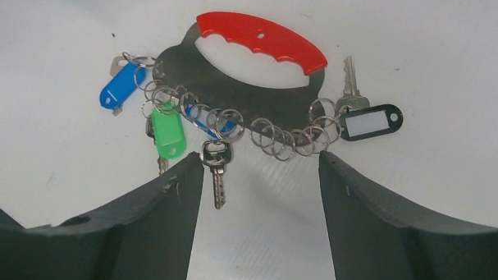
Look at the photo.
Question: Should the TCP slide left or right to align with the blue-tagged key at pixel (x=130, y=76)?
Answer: For the blue-tagged key at pixel (x=130, y=76), it's left.

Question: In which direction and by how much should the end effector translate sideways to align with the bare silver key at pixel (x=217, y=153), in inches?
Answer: Best guess: 1.3 in left.

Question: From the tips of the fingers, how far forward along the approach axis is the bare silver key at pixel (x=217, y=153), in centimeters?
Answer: It's 5.9 cm.

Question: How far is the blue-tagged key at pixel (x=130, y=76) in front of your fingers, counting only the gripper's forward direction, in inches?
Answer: 4.7 in forward.

